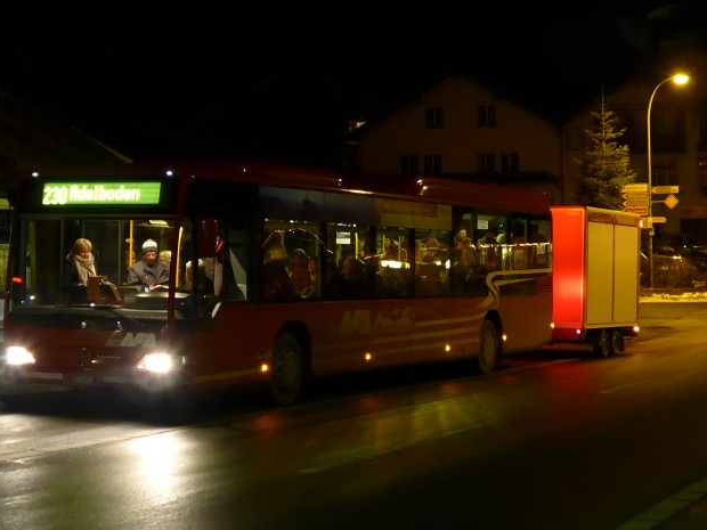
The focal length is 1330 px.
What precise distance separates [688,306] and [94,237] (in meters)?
37.9

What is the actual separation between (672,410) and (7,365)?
850 centimetres

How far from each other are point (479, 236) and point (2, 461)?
11968mm

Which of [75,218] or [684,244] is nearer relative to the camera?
[75,218]

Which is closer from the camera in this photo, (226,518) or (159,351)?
(226,518)

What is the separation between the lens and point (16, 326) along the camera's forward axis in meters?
15.5

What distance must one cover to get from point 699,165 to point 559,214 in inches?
2063

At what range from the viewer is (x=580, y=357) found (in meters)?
28.4

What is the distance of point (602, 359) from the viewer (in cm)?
2769

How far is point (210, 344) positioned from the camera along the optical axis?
15.5m

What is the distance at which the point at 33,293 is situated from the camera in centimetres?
1567

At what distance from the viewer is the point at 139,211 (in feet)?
49.9

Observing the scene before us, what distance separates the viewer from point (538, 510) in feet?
34.2

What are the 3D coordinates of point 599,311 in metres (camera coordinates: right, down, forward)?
(5.07, 0.96, 27.41)

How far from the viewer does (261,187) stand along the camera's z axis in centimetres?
1663

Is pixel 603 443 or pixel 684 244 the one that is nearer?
pixel 603 443

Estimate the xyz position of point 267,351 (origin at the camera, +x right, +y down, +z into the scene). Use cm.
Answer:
(-107, 108, 1667)

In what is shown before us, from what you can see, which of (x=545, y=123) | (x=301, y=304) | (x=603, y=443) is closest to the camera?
(x=603, y=443)

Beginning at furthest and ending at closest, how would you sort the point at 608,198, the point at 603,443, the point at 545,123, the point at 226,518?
the point at 545,123
the point at 608,198
the point at 603,443
the point at 226,518

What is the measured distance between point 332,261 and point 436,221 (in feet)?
11.8

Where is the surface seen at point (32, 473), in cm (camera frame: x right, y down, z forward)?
(-280, 182, 1168)

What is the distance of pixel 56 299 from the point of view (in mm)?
15611

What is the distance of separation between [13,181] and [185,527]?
1492 cm
